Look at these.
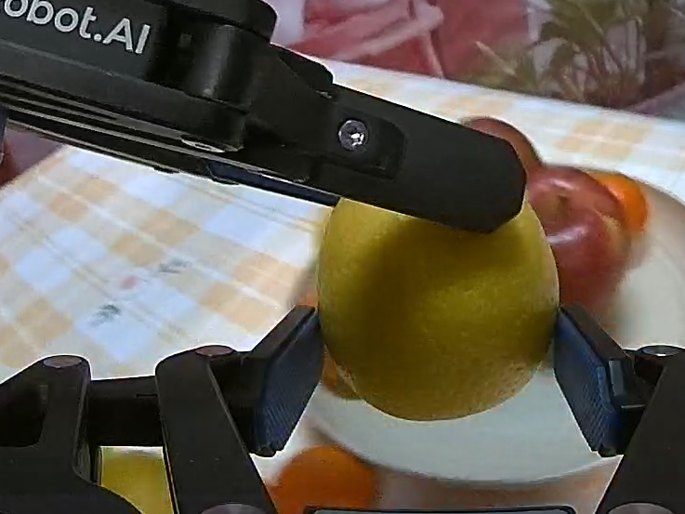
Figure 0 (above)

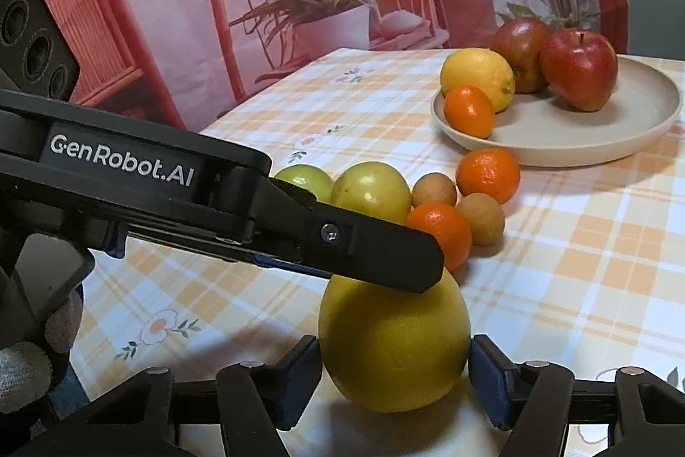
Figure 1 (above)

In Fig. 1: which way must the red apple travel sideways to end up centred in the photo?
Left

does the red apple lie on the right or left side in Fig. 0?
Right

